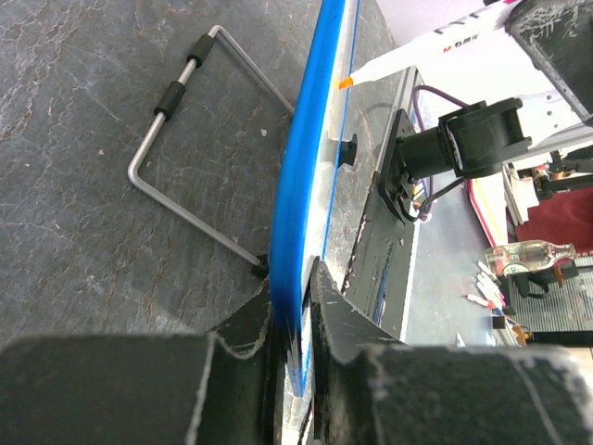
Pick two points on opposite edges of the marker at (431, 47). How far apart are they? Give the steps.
True span ≈ 1.1 cm
Edge pixels: (425, 33), (435, 57)
Span in the image = √((435 − 425)² + (57 − 33)²) = 26 px
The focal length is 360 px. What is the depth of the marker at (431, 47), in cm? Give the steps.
Distance from the camera = focal length × true span / span in the image = 360 × 1.1 / 26 = 15.2 cm
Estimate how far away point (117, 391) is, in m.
0.029
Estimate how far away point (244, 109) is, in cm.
28.0
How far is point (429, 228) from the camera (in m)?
0.569
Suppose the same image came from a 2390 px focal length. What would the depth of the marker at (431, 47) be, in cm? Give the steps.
Distance from the camera = focal length × true span / span in the image = 2390 × 1.1 / 26 = 101.1 cm
